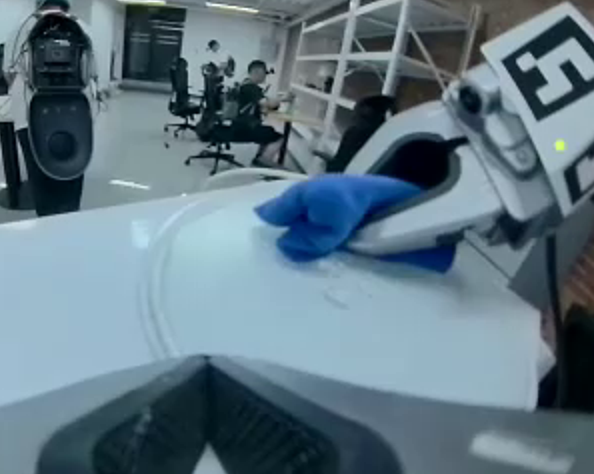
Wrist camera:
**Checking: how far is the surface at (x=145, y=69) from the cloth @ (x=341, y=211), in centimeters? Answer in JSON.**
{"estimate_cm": 546}

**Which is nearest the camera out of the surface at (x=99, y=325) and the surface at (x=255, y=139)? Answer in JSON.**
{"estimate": "surface at (x=99, y=325)"}

